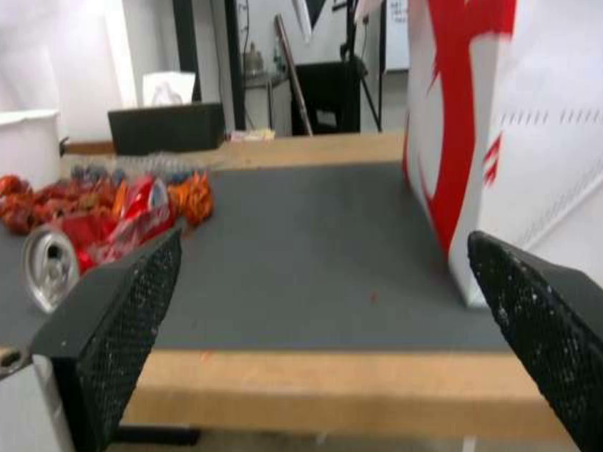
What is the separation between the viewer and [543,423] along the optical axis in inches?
6.97

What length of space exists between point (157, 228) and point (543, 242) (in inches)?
13.36

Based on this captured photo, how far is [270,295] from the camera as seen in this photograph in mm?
276

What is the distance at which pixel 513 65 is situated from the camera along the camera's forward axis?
19.0 cm

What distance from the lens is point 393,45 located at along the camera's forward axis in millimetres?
2392

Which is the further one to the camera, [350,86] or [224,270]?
[350,86]

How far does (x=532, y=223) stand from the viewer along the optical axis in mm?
212

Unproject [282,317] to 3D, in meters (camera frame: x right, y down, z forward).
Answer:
(-0.013, 0.050, 0.250)

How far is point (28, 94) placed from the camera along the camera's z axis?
2.816 feet

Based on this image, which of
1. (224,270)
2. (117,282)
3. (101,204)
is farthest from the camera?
(101,204)

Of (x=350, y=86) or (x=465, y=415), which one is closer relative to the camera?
(x=465, y=415)

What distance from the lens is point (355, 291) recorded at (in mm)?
266

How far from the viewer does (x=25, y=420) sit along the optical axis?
6.1 cm

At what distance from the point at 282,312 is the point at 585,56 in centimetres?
21.3

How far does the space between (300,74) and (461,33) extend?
258.4 cm

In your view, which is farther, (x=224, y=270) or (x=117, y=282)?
(x=224, y=270)

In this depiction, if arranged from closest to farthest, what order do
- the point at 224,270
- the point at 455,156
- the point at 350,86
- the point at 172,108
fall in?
the point at 455,156
the point at 224,270
the point at 172,108
the point at 350,86

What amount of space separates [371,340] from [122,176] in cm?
41.9

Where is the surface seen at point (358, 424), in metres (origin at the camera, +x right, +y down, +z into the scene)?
(0.031, 0.081, 0.188)

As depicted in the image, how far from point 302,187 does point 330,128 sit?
7.108 feet

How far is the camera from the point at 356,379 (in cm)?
19.3

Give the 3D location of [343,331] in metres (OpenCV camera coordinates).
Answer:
(0.028, 0.052, 0.228)

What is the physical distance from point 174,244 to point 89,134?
89.4 cm
